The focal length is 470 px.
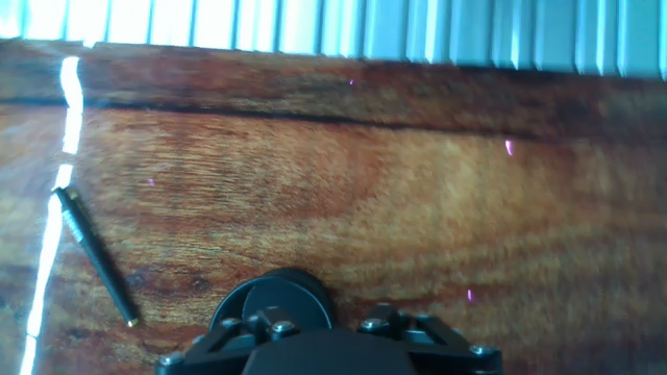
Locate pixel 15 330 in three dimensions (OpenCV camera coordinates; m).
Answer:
(-0.287, 0.132, 0.420)

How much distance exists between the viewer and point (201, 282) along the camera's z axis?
0.42 m

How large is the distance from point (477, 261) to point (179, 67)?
1.069 feet

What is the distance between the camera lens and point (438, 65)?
43.8cm

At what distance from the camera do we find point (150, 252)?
1.397 feet

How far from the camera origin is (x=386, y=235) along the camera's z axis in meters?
0.43

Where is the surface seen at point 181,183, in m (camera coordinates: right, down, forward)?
(-0.141, 0.001, 0.430)

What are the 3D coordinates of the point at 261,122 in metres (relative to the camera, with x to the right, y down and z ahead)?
(-0.070, -0.056, 0.434)

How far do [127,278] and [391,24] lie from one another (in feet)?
1.10

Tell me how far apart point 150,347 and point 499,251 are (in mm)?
322

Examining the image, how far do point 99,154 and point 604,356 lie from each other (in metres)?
0.49

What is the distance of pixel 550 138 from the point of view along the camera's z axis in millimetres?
432

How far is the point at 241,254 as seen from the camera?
1.395ft

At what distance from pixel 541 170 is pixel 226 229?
291mm

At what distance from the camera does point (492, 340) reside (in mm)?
418

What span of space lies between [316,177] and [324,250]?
0.07 m

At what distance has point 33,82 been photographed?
0.44 meters

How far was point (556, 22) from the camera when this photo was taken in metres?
0.44
